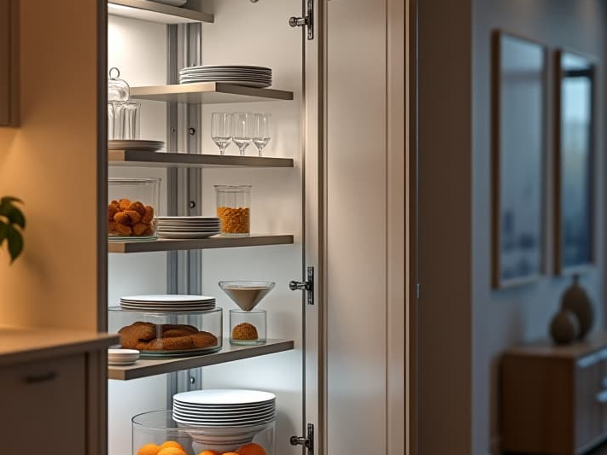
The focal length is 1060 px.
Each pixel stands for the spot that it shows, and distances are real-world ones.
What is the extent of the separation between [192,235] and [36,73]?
2.33 feet

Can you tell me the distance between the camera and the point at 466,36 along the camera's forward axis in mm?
4935

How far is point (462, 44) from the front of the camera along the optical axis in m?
4.95

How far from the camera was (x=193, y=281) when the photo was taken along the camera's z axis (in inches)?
143

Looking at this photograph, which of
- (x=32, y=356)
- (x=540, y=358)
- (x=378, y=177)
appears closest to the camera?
(x=32, y=356)

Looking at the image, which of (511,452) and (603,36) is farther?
(603,36)

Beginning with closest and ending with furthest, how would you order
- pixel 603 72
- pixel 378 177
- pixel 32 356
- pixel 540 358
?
1. pixel 32 356
2. pixel 378 177
3. pixel 540 358
4. pixel 603 72

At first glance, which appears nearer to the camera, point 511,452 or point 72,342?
point 72,342

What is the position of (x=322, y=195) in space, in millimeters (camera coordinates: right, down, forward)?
(59, -102, 3345)

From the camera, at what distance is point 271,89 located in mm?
3457

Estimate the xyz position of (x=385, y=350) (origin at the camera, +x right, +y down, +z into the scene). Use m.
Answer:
(0.24, 0.36, 3.15)

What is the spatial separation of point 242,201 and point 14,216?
918 mm

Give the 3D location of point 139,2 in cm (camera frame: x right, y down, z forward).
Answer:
(-49, -68, 318)

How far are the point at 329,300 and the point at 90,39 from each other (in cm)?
119

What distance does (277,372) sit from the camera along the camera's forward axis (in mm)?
3485

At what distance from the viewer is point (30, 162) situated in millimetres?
2717

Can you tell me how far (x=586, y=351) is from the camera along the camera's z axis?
5607 mm

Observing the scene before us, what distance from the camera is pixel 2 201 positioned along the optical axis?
260cm

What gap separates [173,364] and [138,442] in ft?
1.26

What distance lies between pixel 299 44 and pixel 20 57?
1005mm

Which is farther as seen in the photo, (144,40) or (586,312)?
(586,312)

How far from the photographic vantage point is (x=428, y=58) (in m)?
5.04

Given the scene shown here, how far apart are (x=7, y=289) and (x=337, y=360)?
1.07 meters
